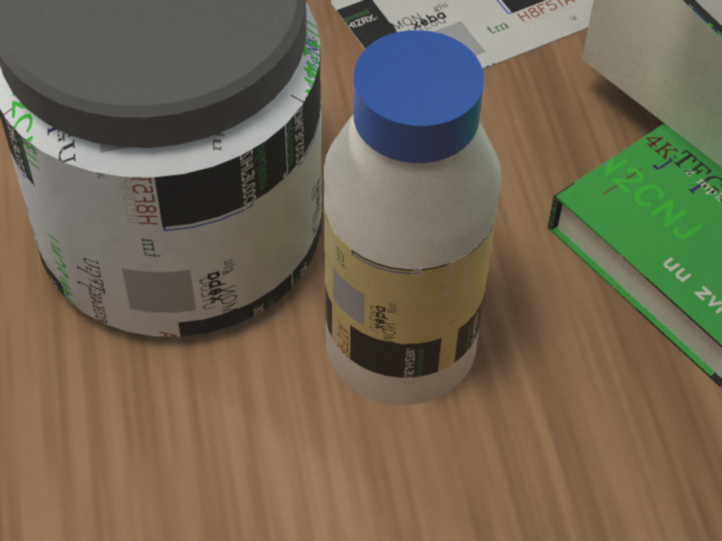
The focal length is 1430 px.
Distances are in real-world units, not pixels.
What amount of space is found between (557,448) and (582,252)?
6.8 cm

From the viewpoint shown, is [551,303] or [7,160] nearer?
[551,303]

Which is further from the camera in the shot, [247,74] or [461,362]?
[461,362]

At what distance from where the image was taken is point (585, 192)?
0.428 meters

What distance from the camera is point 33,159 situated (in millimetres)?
362

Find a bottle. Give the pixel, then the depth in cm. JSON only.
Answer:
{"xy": [409, 220], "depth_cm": 33.8}

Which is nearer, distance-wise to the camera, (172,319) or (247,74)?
(247,74)

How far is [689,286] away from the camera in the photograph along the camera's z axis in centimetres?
40.8

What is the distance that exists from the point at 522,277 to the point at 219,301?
0.094 m

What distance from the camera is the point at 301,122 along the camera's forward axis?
1.214 ft

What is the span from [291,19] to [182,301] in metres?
0.088

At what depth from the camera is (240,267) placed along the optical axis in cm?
39.1

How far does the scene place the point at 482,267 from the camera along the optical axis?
367 millimetres

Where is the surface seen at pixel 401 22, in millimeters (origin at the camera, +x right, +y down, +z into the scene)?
(14, -86, 492)

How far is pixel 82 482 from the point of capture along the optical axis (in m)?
0.388

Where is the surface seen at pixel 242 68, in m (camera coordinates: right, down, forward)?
(-0.029, -0.049, 0.345)

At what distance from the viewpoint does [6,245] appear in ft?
1.425

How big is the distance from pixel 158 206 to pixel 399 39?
76 mm
